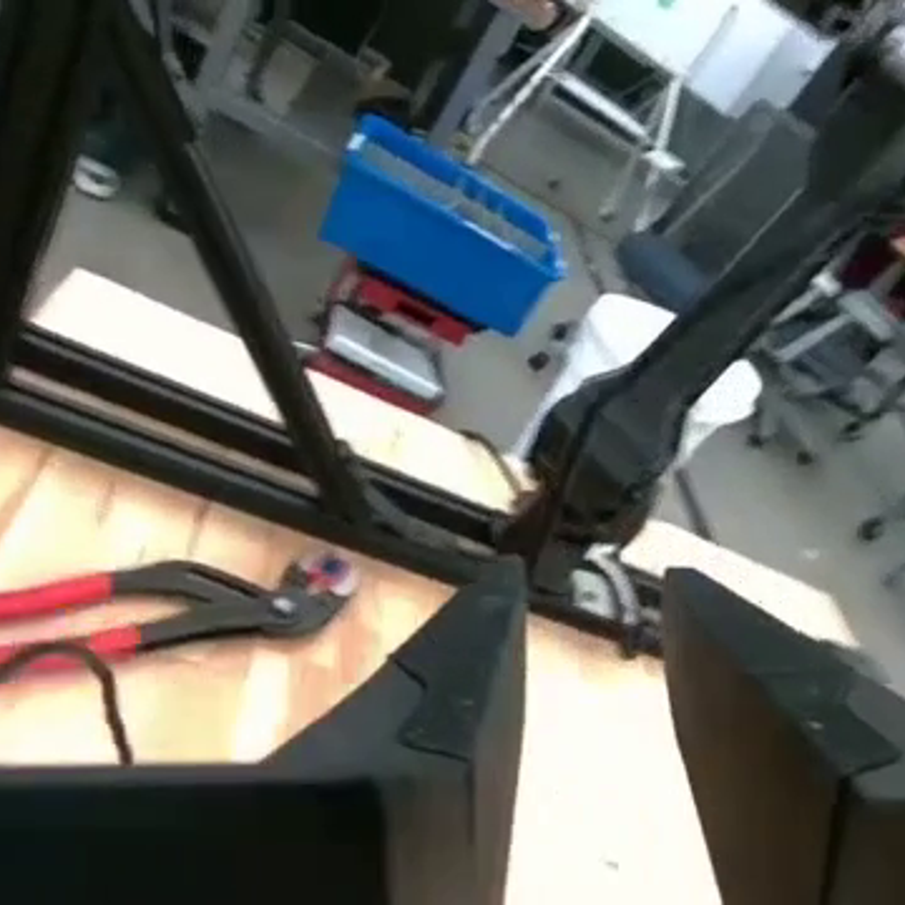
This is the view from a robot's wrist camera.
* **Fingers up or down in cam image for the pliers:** down
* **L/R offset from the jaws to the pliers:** 0.160 m to the left
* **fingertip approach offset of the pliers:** 0.270 m
